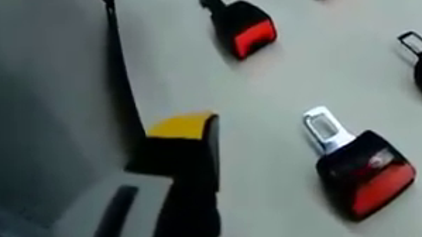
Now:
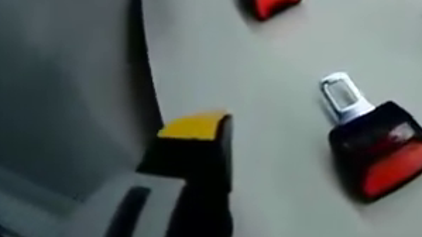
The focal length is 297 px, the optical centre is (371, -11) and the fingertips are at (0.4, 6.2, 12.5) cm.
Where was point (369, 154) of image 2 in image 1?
[354, 179]
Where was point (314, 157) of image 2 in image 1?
[303, 185]
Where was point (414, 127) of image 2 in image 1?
[392, 152]
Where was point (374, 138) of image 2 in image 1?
[357, 165]
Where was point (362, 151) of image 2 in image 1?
[347, 177]
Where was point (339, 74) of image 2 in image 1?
[319, 108]
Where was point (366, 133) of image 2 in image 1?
[349, 160]
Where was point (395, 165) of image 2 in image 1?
[379, 187]
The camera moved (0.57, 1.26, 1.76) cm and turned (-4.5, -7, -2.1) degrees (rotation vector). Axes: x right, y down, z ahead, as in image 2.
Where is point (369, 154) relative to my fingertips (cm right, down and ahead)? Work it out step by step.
Match in image 1: (354, 179)
Lens distortion: too large to triangulate
Estimated depth ~ 13.3 cm
Right of the camera ~ -0.1 cm
Down from the camera ~ 8.3 cm
From the fingertips = (right, down, depth) - fingertips = (-0.1, 8.3, 13.3) - (0.4, 6.2, 12.5) = (-0.5, 2.1, 0.8) cm
Between the fingers? no
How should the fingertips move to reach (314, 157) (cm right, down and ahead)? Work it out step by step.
Match in image 1: (303, 185)
Lens distortion: too large to triangulate
Estimated depth ~ 15.7 cm
Right of the camera ~ -3.5 cm
Down from the camera ~ 10.2 cm
From the fingertips = (right, down, depth) - fingertips = (-3.5, 10.2, 15.7) - (0.4, 6.2, 12.5) = (-3.9, 4.0, 3.2) cm
Between the fingers? no
